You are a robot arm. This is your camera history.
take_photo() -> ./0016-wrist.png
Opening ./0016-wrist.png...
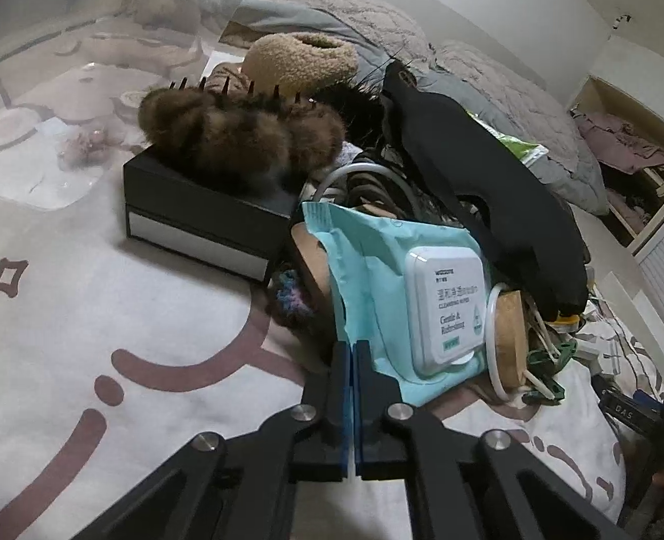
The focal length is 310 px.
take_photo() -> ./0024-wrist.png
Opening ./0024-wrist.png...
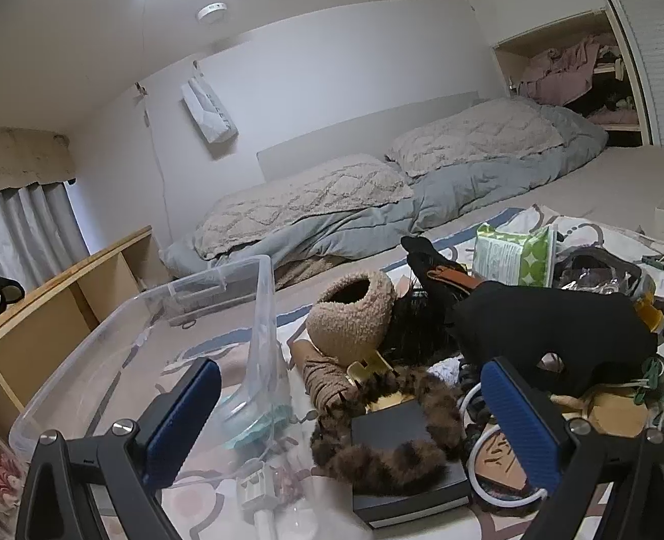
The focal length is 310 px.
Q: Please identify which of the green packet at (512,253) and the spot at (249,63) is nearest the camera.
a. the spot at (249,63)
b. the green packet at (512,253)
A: b.
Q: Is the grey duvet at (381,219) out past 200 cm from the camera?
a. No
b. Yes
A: a.
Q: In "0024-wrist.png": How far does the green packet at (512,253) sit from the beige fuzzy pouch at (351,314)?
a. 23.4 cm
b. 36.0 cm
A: a.
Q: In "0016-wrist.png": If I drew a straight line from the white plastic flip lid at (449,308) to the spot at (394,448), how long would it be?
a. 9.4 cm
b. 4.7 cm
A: a.
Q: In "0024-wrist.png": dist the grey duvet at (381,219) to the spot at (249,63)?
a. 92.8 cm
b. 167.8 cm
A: a.
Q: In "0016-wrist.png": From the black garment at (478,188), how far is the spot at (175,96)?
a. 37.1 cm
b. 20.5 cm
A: b.
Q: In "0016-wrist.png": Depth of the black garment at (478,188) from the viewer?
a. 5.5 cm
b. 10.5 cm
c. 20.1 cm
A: c.
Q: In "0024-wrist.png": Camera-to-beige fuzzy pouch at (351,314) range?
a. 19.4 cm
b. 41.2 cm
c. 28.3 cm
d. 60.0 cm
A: b.
